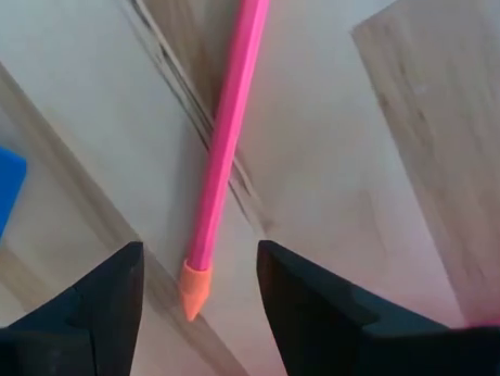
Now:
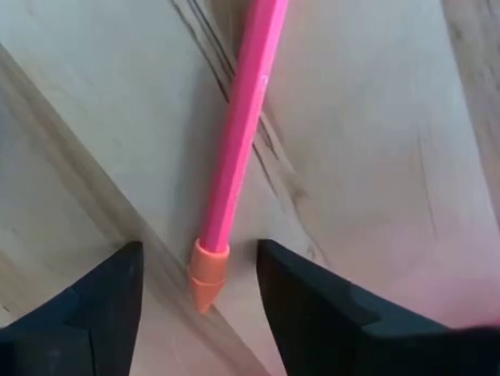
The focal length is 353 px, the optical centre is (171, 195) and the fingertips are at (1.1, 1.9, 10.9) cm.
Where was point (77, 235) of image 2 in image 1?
[89, 255]
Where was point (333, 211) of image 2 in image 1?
[297, 237]
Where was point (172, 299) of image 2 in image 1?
[166, 308]
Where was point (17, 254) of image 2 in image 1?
[39, 269]
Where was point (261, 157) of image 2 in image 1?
[237, 193]
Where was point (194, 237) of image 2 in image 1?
[183, 257]
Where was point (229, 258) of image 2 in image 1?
[212, 275]
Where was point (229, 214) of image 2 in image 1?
[211, 236]
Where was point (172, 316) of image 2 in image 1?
[166, 323]
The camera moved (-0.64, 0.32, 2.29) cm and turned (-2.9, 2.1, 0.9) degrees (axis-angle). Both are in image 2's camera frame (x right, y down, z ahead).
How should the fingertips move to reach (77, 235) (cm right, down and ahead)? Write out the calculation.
In image 1: (89, 255)
Lens distortion: small
Corrected for the turn = (89, 255) rotated by (2.9, -2.1, -0.9) degrees = (77, 239)
Parallax in y = 239 - 235 = 4 px, too small to triangulate
Depth: about 10.1 cm
Right of the camera = (x - centre x) * depth / focal length = (77 - 171) * 10.1 / 353 = -2.7 cm
Down from the camera = (y - centre y) * depth / focal length = (235 - 195) * 10.1 / 353 = 1.1 cm
Offset = (right, down, depth) - fingertips = (-2.7, 1.1, 10.1) - (1.1, 1.9, 10.9) = (-3.8, -0.8, -0.8) cm
If I closed now, would that point be between the fingertips? maybe
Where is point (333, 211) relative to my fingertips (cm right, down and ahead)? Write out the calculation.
In image 1: (297, 237)
Lens distortion: small
Corrected for the turn = (297, 237) rotated by (2.9, -2.1, -0.9) degrees = (283, 217)
Parallax in x = 283 - 333 = -50 px
Pixels from centre = 283 - 171 = 112 px
Depth = (focal length * move right - pixels from centre * move ahead) / parallax = (353 * (-0.64) - 112 * 2.29) / (-50) = (-225.92 - 256.48) / (-50) = -482.4 / (-50) = 9.6 cm
Right of the camera = (x - centre x) * depth / focal length = (333 - 171) * 9.6 / 353 = 4.4 cm
Down from the camera = (y - centre y) * depth / focal length = (211 - 195) * 9.6 / 353 = 0.4 cm
Offset = (right, down, depth) - fingertips = (4.4, 0.4, 9.6) - (1.1, 1.9, 10.9) = (3.3, -1.5, -1.3) cm
If I closed now, would that point be between the fingertips? maybe
